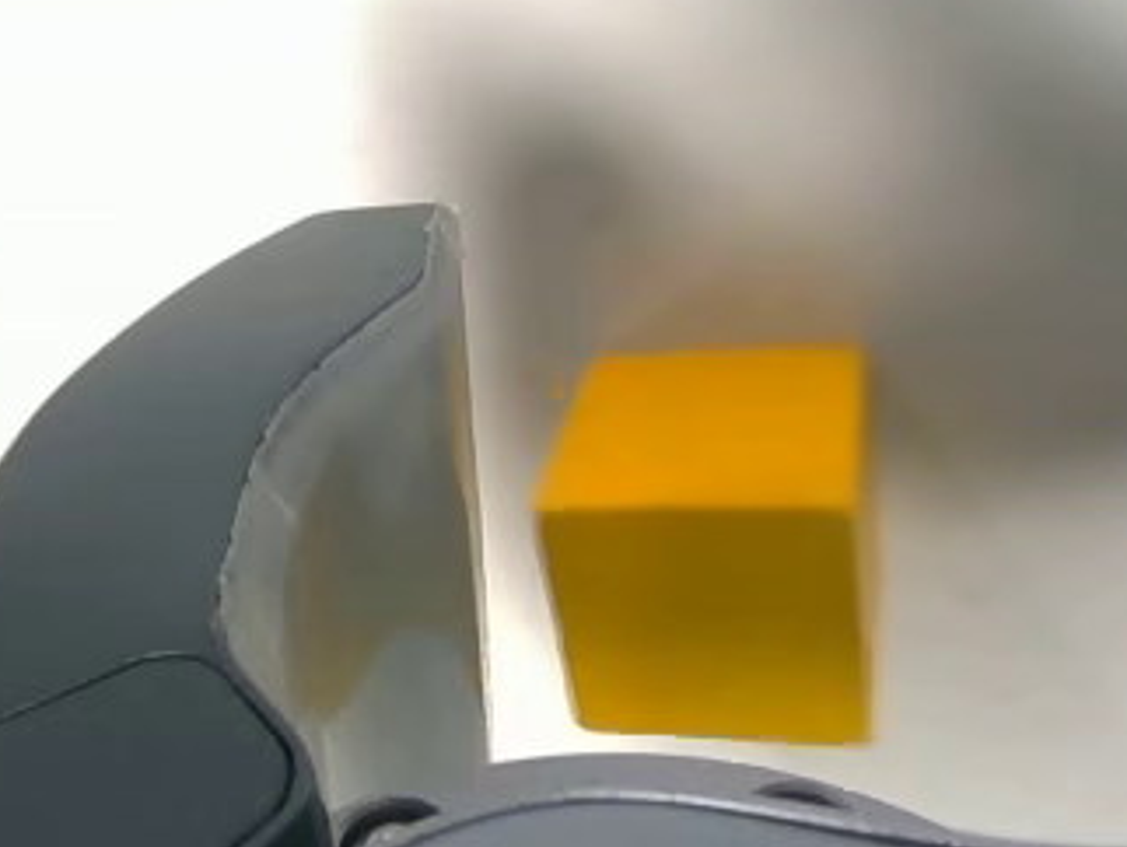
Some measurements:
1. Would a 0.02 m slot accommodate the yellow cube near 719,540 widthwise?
no
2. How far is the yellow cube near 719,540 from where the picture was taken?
Around 0.170 m.
